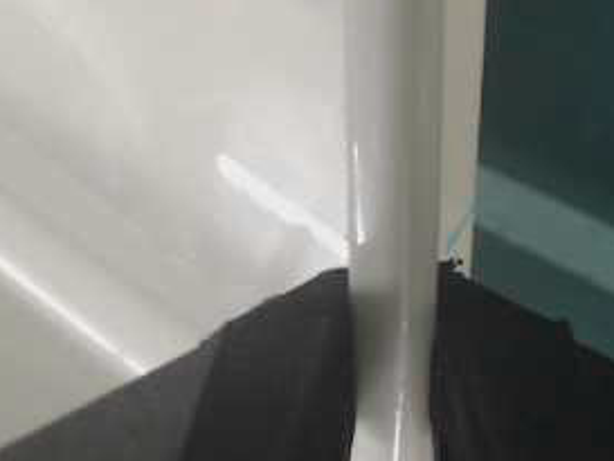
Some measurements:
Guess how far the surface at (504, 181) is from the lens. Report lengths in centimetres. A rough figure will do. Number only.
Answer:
25
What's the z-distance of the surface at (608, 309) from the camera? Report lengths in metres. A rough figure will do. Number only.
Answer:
0.25
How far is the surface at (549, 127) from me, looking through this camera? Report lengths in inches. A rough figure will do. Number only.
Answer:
9
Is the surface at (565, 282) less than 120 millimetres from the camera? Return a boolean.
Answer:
false
